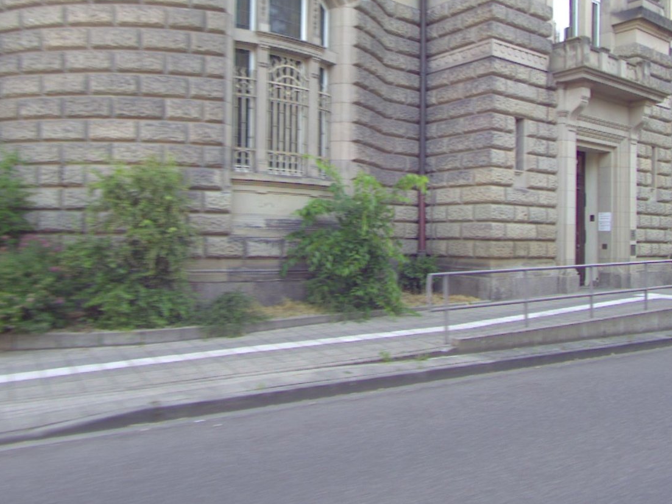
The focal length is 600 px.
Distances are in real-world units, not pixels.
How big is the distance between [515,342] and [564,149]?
6531 millimetres

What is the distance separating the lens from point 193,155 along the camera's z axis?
9.19 meters

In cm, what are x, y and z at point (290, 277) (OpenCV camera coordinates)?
(-77, 41, 1002)

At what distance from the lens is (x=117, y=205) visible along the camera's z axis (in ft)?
25.6

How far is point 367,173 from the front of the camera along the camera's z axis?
11.7 meters

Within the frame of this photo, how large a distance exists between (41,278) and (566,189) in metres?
10.7

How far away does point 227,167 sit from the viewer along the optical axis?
9.61 m

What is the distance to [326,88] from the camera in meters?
11.2

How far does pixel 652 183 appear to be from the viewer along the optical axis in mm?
16436

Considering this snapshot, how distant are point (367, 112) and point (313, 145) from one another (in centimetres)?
143

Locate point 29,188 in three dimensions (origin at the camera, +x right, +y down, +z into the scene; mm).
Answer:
(-4733, -938, 8923)

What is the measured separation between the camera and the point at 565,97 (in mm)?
13054

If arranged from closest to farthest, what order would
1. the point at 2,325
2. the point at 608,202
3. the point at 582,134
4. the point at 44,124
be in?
the point at 2,325 → the point at 44,124 → the point at 582,134 → the point at 608,202

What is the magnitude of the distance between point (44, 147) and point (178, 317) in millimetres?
3479

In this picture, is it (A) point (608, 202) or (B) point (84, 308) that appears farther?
(A) point (608, 202)

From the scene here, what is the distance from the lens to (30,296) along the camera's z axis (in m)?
6.99

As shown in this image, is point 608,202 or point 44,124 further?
point 608,202

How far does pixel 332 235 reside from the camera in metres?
9.60

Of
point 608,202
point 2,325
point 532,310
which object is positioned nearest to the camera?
point 2,325

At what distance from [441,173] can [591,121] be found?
403 cm

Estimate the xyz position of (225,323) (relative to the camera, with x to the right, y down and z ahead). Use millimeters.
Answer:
(-1497, 925, 8040)

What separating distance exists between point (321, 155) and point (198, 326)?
4.43 meters

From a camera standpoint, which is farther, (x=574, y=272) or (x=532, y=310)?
(x=574, y=272)
